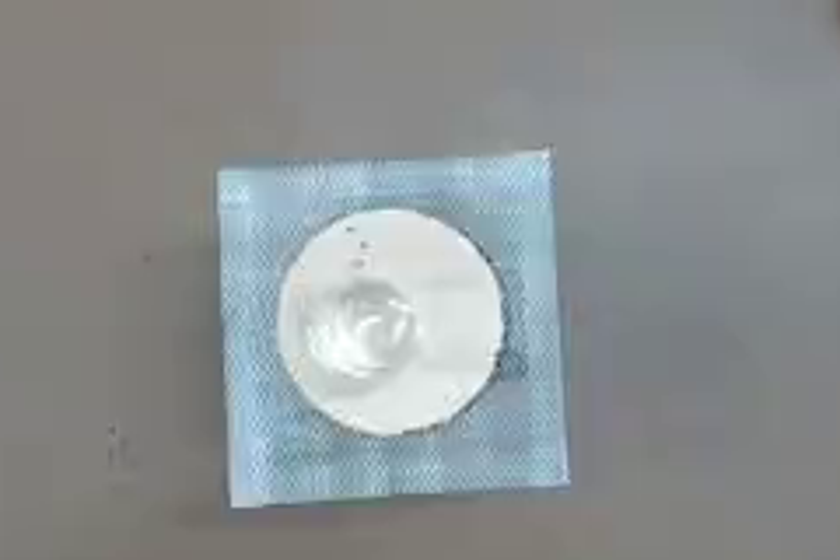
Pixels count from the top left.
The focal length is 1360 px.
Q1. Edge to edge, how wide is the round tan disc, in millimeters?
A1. 83 millimetres

